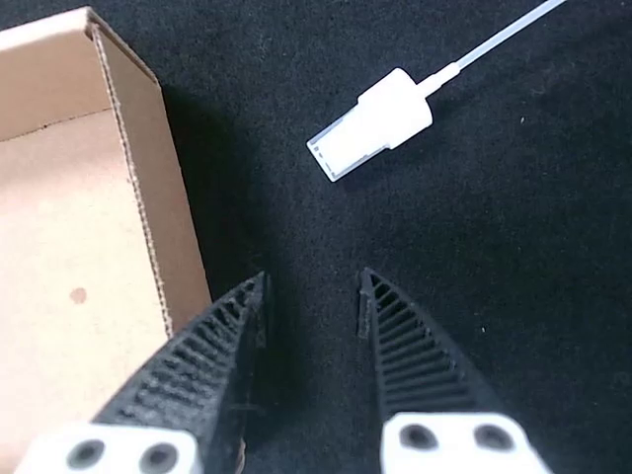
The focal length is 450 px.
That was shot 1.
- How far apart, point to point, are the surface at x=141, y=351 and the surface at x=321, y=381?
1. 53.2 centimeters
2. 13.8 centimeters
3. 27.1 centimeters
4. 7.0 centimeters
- 4
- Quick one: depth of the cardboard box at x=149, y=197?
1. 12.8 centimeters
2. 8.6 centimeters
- 1
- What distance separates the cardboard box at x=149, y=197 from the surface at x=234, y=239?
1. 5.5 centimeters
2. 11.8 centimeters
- 1
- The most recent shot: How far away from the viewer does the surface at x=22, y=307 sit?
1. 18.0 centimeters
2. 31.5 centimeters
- 1
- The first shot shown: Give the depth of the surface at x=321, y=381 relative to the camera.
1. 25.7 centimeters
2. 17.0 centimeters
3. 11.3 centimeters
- 2
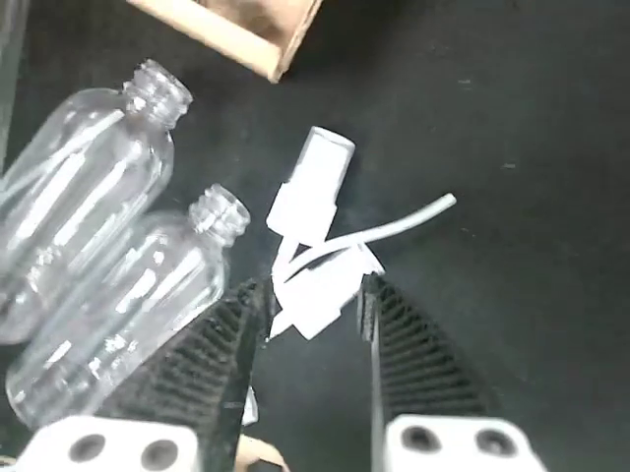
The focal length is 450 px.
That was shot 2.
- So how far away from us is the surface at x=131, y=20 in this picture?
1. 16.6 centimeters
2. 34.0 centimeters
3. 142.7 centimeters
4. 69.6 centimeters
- 1
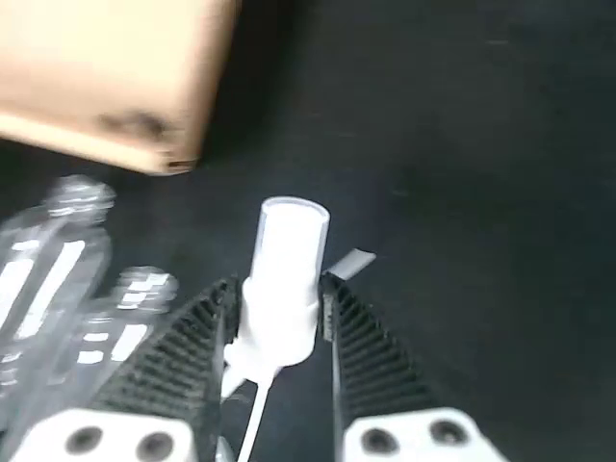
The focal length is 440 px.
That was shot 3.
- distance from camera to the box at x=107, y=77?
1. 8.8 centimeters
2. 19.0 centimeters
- 2
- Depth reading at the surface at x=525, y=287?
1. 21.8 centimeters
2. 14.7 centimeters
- 1
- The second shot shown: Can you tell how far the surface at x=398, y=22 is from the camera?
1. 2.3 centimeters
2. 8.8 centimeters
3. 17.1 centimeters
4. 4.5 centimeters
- 3
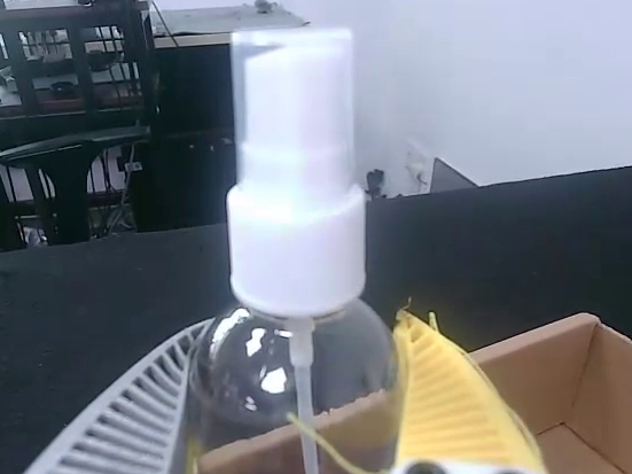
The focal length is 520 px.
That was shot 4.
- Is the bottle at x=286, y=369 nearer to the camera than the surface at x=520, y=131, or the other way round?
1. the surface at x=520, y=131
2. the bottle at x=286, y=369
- 2
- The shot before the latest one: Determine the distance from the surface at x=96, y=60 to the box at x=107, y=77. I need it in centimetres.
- 0.8 centimeters
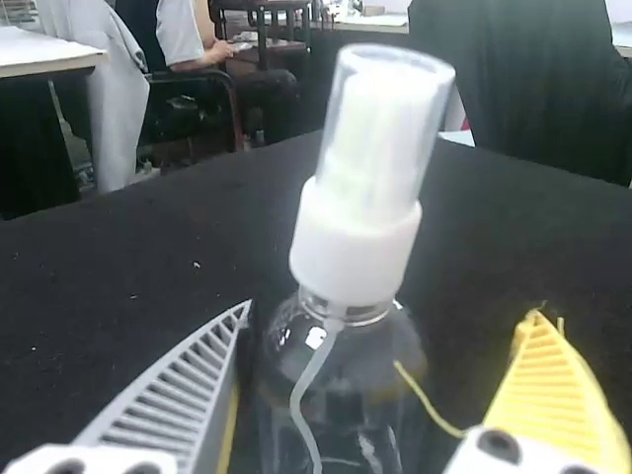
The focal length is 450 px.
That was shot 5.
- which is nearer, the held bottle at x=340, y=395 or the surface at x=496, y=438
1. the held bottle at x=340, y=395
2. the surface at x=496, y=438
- 2
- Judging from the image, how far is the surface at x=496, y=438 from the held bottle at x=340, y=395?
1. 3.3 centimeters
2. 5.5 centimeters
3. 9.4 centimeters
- 1
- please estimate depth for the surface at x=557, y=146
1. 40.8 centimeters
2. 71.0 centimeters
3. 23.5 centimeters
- 2
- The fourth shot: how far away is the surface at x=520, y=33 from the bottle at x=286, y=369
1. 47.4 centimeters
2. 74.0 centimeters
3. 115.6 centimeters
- 3
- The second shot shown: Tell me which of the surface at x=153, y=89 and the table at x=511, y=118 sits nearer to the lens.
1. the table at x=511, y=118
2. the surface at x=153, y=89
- 2
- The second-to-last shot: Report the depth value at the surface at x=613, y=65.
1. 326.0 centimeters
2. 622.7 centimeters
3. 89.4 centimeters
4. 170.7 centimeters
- 3
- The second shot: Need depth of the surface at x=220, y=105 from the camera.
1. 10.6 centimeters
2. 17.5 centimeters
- 2
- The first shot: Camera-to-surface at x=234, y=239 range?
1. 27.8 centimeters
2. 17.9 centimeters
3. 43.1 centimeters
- 2
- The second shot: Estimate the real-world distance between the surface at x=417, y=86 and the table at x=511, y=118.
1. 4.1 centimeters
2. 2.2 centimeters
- 1
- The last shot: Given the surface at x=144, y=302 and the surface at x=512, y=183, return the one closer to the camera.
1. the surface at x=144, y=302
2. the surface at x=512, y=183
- 1
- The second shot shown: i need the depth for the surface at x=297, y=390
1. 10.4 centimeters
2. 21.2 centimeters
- 2
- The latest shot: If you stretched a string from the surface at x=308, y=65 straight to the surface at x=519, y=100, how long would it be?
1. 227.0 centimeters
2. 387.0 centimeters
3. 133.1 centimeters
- 3
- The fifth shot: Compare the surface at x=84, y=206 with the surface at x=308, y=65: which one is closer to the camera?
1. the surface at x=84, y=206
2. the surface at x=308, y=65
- 1
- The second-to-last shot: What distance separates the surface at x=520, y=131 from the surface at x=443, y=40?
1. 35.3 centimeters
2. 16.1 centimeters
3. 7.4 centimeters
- 1
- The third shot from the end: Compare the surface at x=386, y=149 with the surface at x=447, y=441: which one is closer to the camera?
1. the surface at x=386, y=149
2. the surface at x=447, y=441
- 2
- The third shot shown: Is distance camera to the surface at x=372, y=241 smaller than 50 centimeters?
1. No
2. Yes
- 2
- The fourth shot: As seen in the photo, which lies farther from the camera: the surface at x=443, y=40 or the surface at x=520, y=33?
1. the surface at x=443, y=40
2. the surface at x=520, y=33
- 1
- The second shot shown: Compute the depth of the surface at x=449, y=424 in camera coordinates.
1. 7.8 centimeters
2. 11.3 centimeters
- 1
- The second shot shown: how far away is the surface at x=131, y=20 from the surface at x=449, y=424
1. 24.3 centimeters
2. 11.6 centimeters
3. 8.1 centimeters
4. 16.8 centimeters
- 4
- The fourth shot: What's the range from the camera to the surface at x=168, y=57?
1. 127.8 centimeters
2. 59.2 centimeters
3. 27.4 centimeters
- 1
